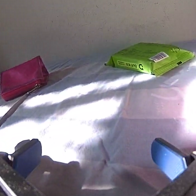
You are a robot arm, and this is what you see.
Pixel column 94, row 159 or pixel column 60, row 53: which one is farther away from the camera?
Options: pixel column 60, row 53 | pixel column 94, row 159
=> pixel column 60, row 53
Which is farther out, pixel column 36, row 3 or pixel column 11, row 88?
Options: pixel column 11, row 88 | pixel column 36, row 3
=> pixel column 36, row 3
Estimate depth: pixel column 40, row 129.
Options: 26.2 centimeters | 17.3 centimeters | 11.3 centimeters
=> 26.2 centimeters
From where this photo was taken, how far away is pixel column 119, row 20?
Options: 41.4 centimeters | 22.0 centimeters
=> 41.4 centimeters
Depth reading at pixel column 125, row 0?
Options: 38.5 centimeters | 24.2 centimeters
=> 38.5 centimeters
Find the real distance, not the image one, between pixel column 36, row 3 and pixel column 40, row 129.
Options: 34.5 centimeters | 16.9 centimeters
=> 34.5 centimeters
